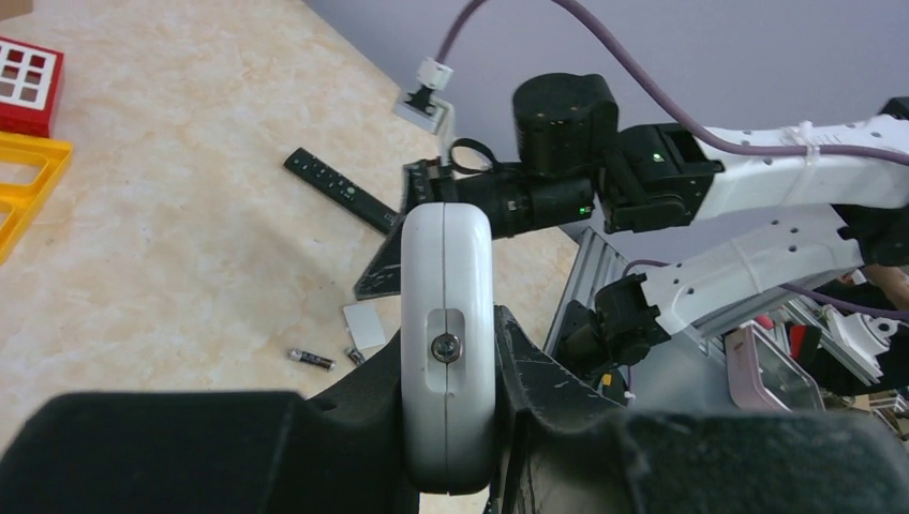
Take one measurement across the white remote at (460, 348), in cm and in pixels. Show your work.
True size ~ 1.7 cm
Edge pixels: (401, 348), (493, 348)
Apparent size = 493 - 401 = 92 px
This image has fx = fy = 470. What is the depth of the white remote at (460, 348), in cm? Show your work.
Depth = focal length * true size / apparent size = 470 * 1.7 / 92 = 8.7 cm
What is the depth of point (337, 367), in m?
0.442
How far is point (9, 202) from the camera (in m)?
0.355
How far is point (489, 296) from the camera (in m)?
0.086
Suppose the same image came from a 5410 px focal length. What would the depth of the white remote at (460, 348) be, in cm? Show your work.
Depth = focal length * true size / apparent size = 5410 * 1.7 / 92 = 100.0 cm
